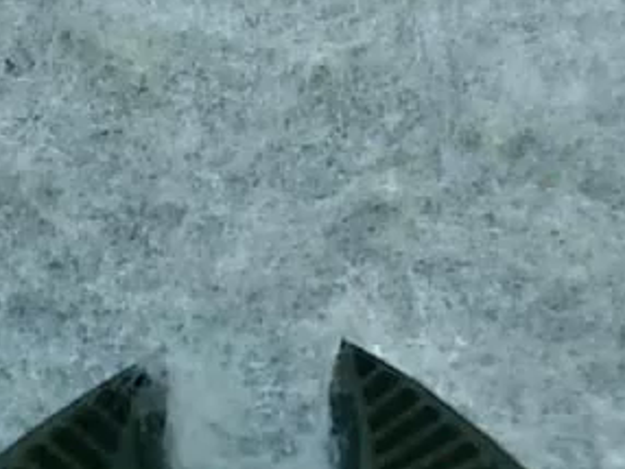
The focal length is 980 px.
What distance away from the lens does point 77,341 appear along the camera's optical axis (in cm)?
12.8

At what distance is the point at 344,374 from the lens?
12.3 cm

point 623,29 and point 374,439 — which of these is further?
point 623,29

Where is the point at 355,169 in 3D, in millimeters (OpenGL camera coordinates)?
(6, 9, -132)

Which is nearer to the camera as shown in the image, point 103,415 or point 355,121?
point 103,415

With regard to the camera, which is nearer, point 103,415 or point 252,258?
point 103,415

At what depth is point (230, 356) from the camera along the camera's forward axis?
0.422 feet

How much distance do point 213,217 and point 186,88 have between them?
0.018m

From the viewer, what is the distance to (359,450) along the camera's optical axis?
114 mm

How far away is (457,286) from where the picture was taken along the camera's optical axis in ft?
0.428

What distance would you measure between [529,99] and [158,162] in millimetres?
50

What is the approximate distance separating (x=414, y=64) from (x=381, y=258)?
0.026 metres

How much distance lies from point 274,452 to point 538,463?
0.034 meters

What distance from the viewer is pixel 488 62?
0.439 feet

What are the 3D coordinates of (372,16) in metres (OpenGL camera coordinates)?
(0.008, 0.029, -0.134)

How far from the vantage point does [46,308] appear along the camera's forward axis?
0.129 meters

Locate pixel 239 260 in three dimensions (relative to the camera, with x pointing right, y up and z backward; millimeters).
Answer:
(-10, -3, -130)

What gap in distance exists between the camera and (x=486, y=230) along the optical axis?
0.131 metres

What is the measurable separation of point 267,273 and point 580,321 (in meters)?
0.041

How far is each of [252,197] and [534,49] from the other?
42 mm

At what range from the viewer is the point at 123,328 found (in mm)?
129
